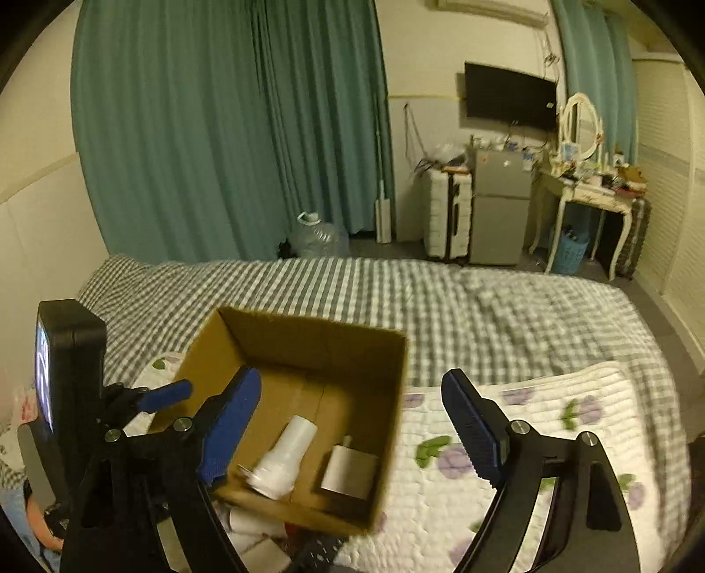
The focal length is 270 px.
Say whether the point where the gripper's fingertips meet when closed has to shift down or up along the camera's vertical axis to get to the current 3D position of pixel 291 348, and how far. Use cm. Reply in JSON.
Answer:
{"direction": "down", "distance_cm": 2.6}

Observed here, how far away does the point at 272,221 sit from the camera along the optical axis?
2.00m

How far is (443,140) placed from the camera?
65.35 inches

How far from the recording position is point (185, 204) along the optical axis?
1.13 meters

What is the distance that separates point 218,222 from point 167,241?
0.38 m

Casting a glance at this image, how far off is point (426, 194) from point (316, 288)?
1461 mm

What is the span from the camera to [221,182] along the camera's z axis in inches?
53.72

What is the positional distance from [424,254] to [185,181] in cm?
167.0

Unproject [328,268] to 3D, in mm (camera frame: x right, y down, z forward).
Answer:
(-46, -54, 521)

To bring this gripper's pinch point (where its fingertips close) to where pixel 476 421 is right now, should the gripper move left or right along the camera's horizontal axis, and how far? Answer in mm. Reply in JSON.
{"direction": "right", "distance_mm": 42}

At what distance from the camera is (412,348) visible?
0.36m

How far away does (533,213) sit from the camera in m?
1.67

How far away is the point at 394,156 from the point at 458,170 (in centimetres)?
59.4

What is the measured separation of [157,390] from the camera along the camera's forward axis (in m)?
0.17

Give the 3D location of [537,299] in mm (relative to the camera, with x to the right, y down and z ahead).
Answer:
(330, 5, 402)

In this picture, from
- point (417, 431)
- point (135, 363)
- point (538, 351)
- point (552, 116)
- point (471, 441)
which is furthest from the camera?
point (552, 116)

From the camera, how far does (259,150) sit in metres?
1.72

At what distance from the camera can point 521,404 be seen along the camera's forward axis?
27.2 cm

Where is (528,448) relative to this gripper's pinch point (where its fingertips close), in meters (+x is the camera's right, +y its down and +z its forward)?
(0.053, 0.010, -0.068)

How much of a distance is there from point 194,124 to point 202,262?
2.516ft

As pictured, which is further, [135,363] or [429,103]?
[429,103]

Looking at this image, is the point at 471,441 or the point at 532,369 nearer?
the point at 471,441

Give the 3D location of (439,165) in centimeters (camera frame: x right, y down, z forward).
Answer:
(56.1, -83.9, 153.7)

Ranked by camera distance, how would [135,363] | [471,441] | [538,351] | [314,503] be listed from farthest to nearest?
1. [135,363]
2. [538,351]
3. [314,503]
4. [471,441]

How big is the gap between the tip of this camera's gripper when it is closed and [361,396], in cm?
20.7

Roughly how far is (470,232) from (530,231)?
623 mm
